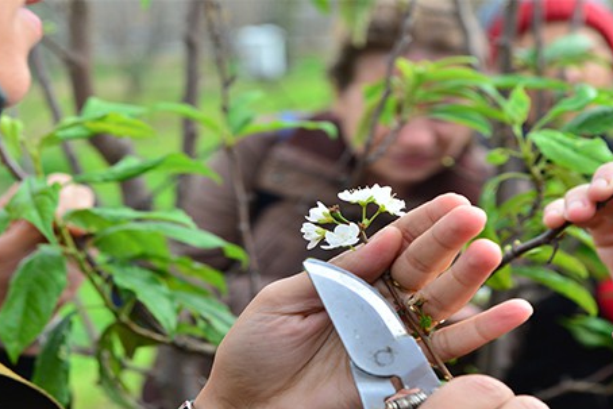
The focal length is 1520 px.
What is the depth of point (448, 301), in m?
0.815
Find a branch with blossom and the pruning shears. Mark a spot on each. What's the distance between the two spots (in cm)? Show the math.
Branch with blossom: at (358, 235), depth ~ 81.1 cm
Pruning shears: at (374, 346), depth ~ 76.1 cm
Offset in the image plane ~ 5.6 cm
Depth offset = 81.1 - 76.1 = 5.0 cm
Total distance = sqrt(offset in the image plane**2 + depth offset**2) = sqrt(5.6**2 + 5.0**2) = 7.5 cm
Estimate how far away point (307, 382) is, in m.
0.812
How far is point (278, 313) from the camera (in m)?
0.796
